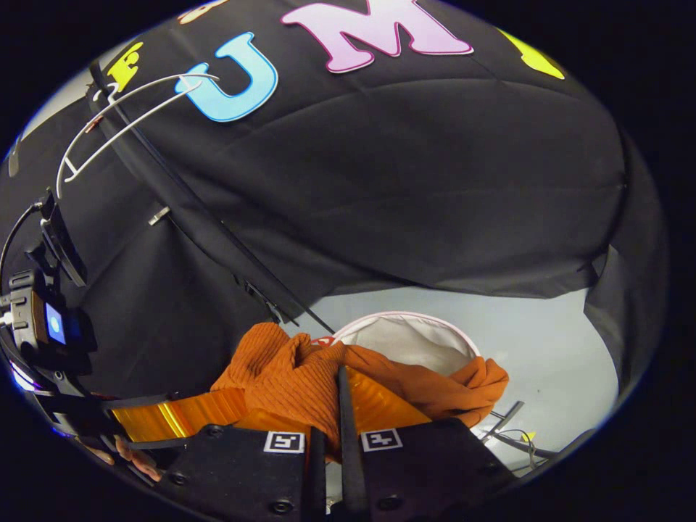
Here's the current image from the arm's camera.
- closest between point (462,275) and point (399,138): Point (399,138)
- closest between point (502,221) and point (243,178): Point (502,221)
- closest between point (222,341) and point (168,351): Point (168,351)
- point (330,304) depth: 1044 mm
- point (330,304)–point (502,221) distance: 805 mm
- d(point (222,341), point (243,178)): 936 mm
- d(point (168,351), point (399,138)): 1245 mm
